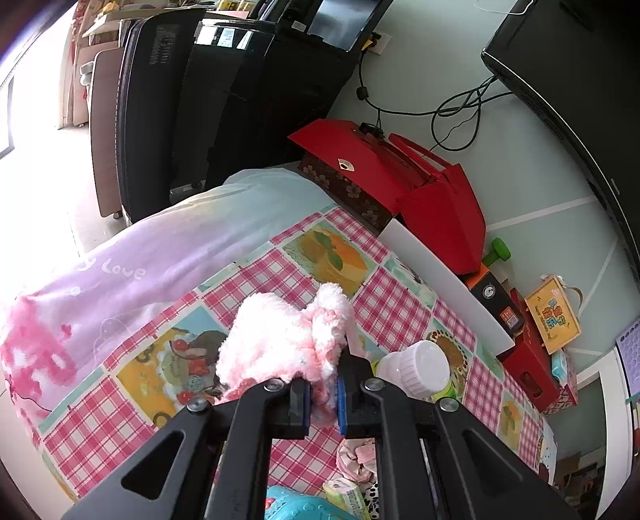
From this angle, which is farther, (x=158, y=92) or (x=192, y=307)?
(x=158, y=92)

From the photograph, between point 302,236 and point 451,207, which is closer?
point 302,236

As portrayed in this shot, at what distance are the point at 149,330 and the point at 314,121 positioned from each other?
0.560 m

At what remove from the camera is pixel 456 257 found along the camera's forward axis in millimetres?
416

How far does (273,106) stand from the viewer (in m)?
0.439

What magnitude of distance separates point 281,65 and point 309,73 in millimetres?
89

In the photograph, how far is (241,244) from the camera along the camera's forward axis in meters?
0.289

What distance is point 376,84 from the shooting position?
0.547 meters

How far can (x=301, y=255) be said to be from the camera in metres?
0.323

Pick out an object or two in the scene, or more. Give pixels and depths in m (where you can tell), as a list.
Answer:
- checked tablecloth (312, 272): 0.314 m
- fluffy pink-and-white cloth (280, 344)

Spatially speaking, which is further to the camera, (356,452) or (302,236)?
(302,236)

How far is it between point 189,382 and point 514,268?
0.834 meters

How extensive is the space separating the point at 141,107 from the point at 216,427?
0.518m

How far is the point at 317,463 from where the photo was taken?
0.596 ft

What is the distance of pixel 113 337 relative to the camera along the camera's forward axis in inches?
6.31

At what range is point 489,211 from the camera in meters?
0.568

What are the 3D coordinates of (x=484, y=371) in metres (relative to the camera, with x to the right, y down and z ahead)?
(0.302, 0.176, 0.349)

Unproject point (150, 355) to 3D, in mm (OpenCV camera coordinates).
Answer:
(-148, 71, 171)
